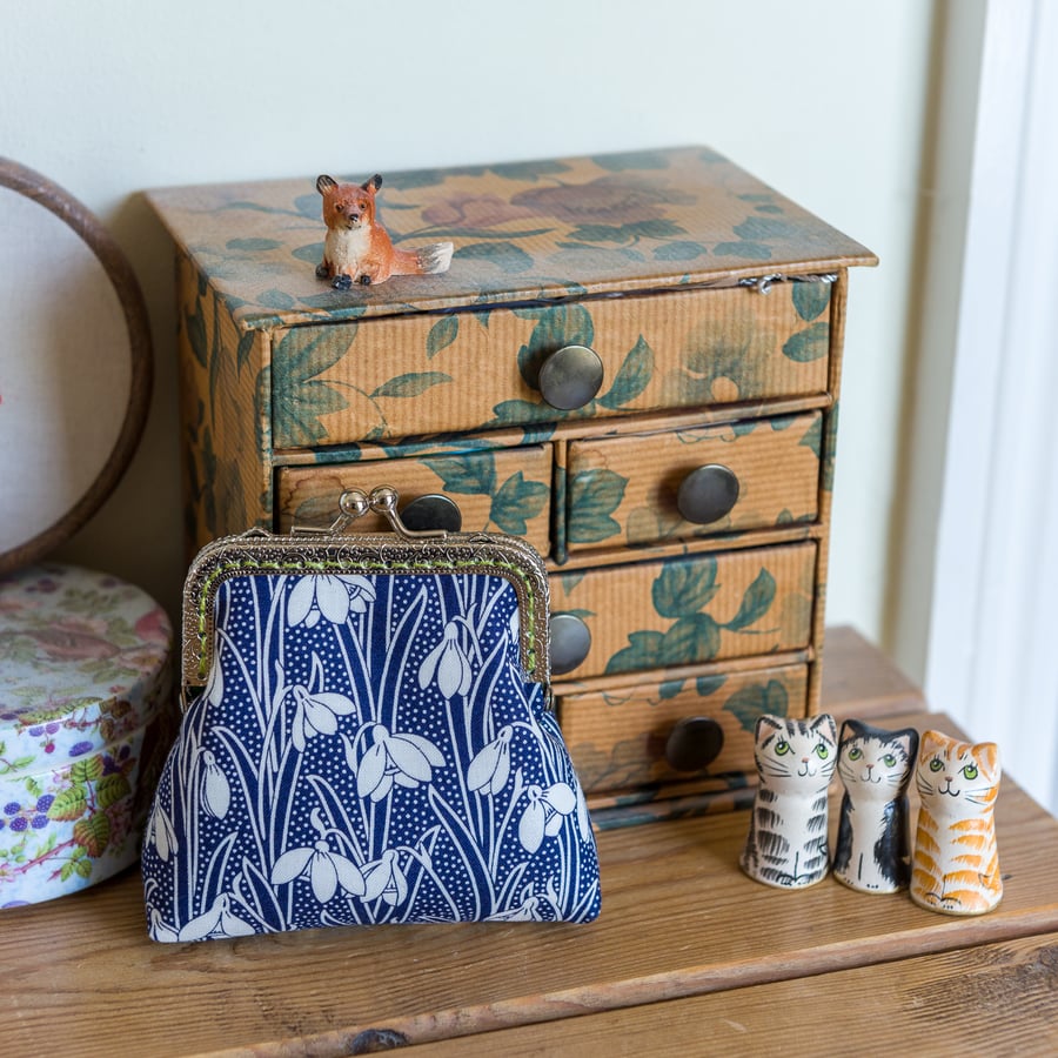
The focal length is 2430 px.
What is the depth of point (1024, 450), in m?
0.76
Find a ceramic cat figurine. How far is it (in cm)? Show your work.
Position in the image: (956, 828)
Edges: (953, 738), (956, 912)
Span in pixels = sqrt((956 - 953)**2 + (912 - 738)**2) = 174 px
Physical span ~ 4.4 cm
Depth = focal length * physical span / span in pixels = 2430 * 4.4 / 174 = 61.4 cm
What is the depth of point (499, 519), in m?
0.61
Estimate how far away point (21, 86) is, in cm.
64.8
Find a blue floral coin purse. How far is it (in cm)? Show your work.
Position in the image: (365, 740)
Edges: (146, 895), (544, 613)
Span in pixels = sqrt((544 - 146)**2 + (895 - 613)**2) = 488 px
Physical span ~ 11.8 cm
Depth = focal length * physical span / span in pixels = 2430 * 11.8 / 488 = 58.8 cm
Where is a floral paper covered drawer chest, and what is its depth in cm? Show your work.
Position in the image: (555, 423)
Edges: (179, 188), (819, 588)
Span in pixels = sqrt((819 - 179)**2 + (588 - 188)**2) = 755 px
Physical span ~ 19.4 cm
Depth = focal length * physical span / span in pixels = 2430 * 19.4 / 755 = 62.4 cm
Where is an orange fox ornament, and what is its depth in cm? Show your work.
Position in the image: (367, 240)
Edges: (316, 189), (435, 274)
Span in pixels = sqrt((435 - 316)**2 + (274 - 189)**2) = 146 px
Physical span ~ 3.5 cm
Depth = focal length * physical span / span in pixels = 2430 * 3.5 / 146 = 58.3 cm
